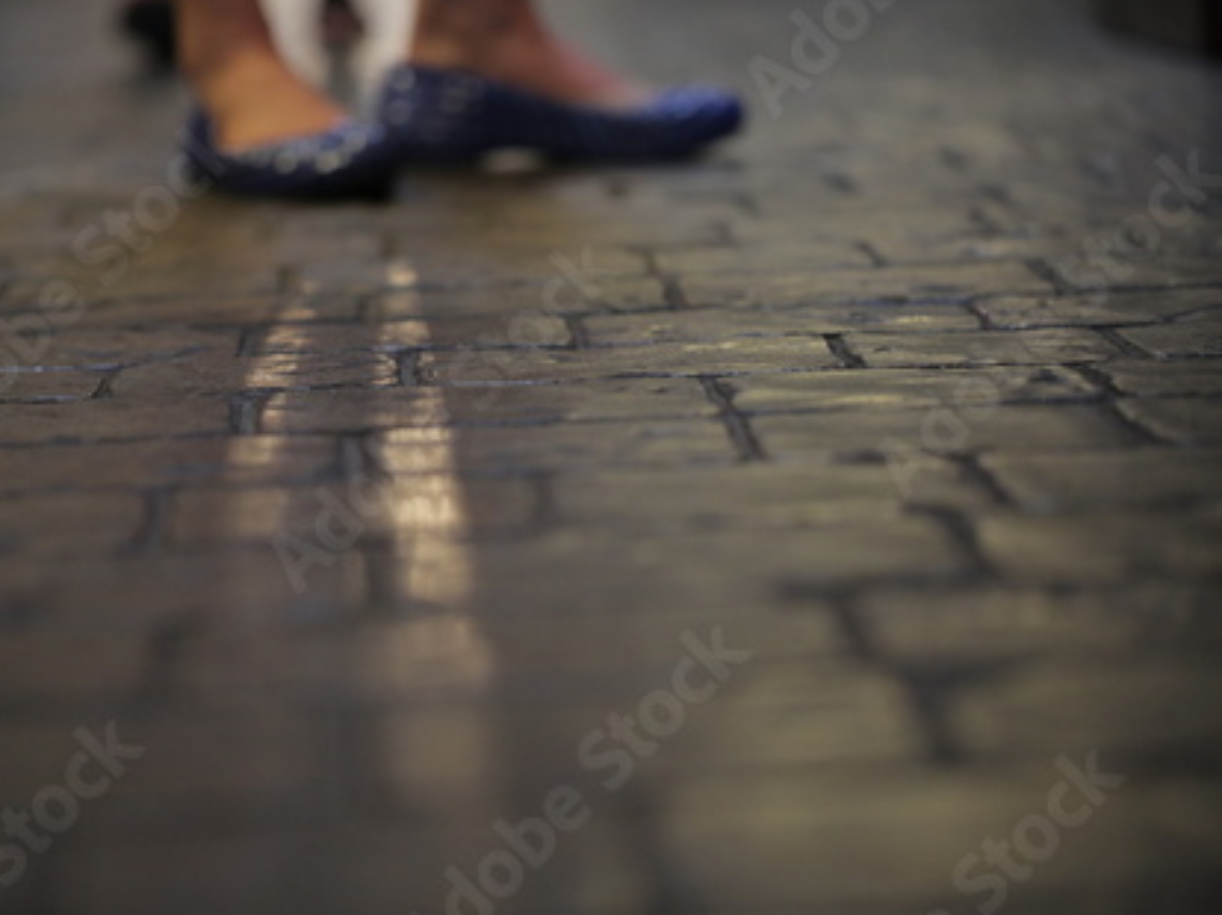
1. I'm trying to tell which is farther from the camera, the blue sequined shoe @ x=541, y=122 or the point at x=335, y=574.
the blue sequined shoe @ x=541, y=122
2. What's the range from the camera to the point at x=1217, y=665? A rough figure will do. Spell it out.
one hundred sixteen centimetres
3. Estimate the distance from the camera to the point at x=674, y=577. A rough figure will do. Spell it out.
one hundred twenty-three centimetres
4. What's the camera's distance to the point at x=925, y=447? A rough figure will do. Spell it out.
one hundred thirty-three centimetres
